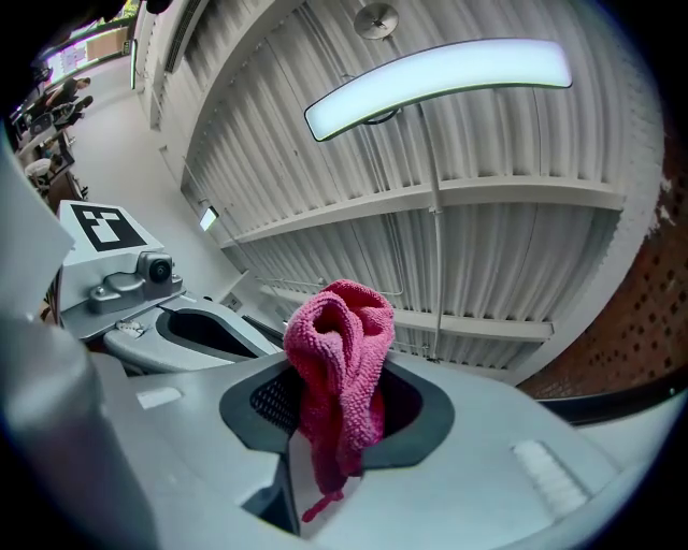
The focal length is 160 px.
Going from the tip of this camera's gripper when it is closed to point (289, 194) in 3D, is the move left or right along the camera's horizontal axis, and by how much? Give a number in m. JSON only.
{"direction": "left", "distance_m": 0.516}

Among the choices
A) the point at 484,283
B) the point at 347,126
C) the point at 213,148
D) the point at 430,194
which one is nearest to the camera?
the point at 347,126

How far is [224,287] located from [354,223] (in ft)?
11.714

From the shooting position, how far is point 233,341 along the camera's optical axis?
0.097m

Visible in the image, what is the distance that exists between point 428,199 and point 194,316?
105.3 cm

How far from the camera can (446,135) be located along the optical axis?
0.672 meters

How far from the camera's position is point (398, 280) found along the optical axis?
164.9 centimetres

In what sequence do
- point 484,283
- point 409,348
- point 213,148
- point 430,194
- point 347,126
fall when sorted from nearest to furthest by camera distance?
point 347,126 < point 430,194 < point 484,283 < point 213,148 < point 409,348

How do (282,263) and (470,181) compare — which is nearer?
(470,181)

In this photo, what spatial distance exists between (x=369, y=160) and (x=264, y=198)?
1.339 m

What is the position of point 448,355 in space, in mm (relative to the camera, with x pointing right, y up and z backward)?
(1754, -1402, -2180)

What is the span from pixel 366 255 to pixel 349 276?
1.545 ft

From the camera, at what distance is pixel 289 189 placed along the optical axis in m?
1.495

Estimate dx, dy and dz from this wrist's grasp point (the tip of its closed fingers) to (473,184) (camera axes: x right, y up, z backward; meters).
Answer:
(0.726, 0.513, -0.572)

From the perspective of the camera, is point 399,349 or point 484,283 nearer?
point 484,283

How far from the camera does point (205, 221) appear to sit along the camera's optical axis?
2.158 m

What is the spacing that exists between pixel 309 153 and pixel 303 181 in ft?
0.884

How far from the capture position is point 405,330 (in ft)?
7.354

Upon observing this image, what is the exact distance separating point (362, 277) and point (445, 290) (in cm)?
90.7

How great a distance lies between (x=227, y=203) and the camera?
87.86 inches

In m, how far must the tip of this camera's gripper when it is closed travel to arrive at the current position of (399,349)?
3.327

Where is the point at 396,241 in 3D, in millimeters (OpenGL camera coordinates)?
(473, 239, -1341)

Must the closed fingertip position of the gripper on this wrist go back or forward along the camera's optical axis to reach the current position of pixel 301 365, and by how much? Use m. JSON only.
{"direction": "back", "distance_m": 0.041}

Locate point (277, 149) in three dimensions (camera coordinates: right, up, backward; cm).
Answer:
(-56.7, 107.4, -122.0)

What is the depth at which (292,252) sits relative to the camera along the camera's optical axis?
7.435 ft

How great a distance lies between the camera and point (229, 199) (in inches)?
83.48

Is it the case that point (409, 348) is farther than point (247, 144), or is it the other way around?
point (409, 348)
